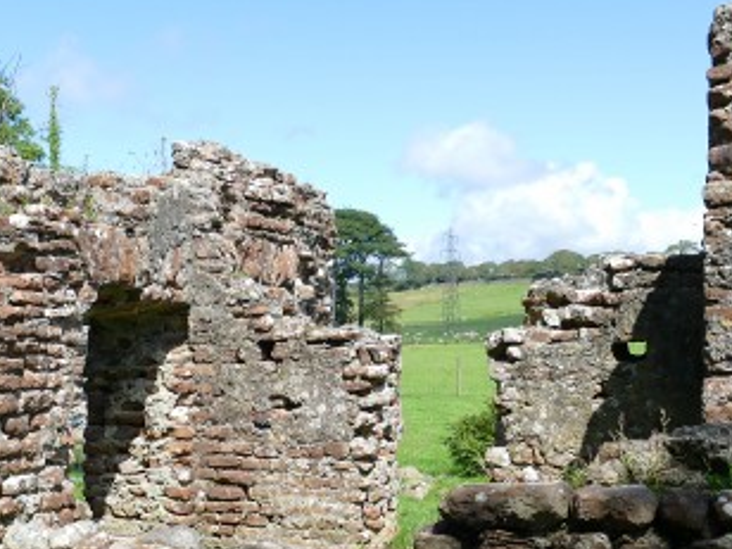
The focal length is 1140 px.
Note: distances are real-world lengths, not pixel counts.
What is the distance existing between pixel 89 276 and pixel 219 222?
254cm

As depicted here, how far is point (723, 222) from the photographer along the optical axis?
7.62 metres

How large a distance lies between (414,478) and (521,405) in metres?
8.92

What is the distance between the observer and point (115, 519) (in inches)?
512

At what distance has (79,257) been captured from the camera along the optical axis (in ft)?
35.3

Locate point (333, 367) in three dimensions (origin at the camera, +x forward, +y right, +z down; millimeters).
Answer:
(12696, -362, 1045)

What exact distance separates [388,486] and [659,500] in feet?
28.0

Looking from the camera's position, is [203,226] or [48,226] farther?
[203,226]

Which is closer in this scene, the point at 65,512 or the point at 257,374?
the point at 65,512

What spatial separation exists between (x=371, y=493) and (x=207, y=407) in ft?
7.02

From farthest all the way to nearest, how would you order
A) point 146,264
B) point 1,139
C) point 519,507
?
point 1,139 → point 146,264 → point 519,507

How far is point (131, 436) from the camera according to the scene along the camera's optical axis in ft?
42.8

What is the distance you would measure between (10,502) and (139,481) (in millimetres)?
3108

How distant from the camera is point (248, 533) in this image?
42.3ft

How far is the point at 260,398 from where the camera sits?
12.9m

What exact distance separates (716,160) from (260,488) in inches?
273

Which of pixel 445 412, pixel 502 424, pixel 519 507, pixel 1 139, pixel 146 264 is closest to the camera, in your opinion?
pixel 519 507

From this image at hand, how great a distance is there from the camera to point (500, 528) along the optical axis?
16.5 ft

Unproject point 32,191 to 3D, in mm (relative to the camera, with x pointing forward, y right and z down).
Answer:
(10321, -3028, -746)

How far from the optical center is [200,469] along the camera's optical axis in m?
13.0

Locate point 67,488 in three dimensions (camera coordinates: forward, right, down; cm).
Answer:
(1066, -286, 205)

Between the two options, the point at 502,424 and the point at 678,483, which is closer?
the point at 678,483

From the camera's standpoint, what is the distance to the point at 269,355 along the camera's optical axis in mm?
12902
